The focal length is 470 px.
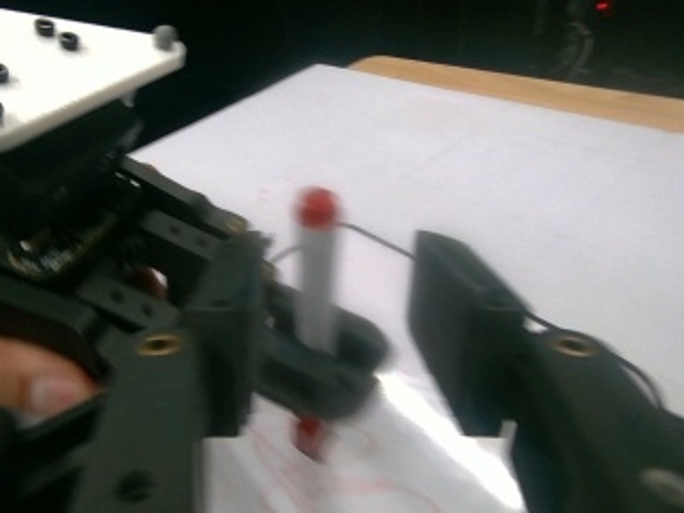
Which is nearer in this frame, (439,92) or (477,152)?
(477,152)

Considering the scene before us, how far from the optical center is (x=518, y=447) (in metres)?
0.074

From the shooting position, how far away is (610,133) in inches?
14.49

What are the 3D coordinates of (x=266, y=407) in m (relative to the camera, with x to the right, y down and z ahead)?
(-0.036, 0.071, 0.217)

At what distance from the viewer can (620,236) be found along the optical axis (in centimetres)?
28.1

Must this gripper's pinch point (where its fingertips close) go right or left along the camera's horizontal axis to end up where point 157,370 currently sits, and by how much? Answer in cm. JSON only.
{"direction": "left", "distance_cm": 2.4}

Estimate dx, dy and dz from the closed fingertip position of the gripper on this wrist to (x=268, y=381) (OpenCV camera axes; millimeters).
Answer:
(-20, 30, 20)

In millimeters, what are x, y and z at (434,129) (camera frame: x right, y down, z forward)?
(81, -112, 417)

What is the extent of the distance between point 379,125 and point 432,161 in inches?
3.44

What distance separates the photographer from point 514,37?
158.4cm

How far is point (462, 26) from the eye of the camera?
4.815ft

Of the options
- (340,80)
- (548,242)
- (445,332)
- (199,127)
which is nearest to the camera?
(445,332)

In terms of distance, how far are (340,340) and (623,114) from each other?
0.388 meters

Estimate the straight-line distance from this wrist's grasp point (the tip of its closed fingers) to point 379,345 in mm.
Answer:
39

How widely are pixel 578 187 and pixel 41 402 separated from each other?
324 millimetres

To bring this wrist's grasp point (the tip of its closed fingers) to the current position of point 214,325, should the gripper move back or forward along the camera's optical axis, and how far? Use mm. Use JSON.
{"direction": "back", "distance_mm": 43}

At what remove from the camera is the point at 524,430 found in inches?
2.82

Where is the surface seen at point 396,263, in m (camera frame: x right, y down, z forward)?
(0.032, 0.004, 0.284)

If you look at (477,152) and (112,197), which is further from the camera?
(477,152)

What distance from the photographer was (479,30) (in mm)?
1505

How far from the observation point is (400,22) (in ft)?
4.374

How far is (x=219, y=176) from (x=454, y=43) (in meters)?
1.299

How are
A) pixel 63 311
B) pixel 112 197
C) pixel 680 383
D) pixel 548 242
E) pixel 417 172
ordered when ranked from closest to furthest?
1. pixel 63 311
2. pixel 112 197
3. pixel 680 383
4. pixel 548 242
5. pixel 417 172

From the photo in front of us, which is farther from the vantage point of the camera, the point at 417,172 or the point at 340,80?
the point at 340,80

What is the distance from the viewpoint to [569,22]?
165.7 cm

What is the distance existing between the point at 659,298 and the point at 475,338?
0.694 feet

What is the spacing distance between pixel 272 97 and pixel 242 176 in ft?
0.588
